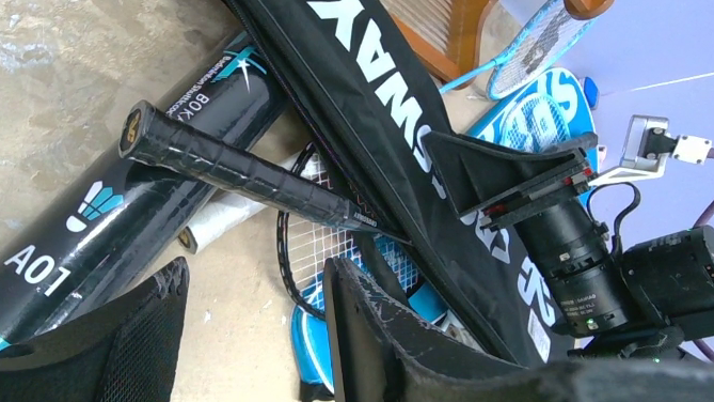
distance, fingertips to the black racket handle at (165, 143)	3.8 inches
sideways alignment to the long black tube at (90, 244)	Left: 3.7 inches
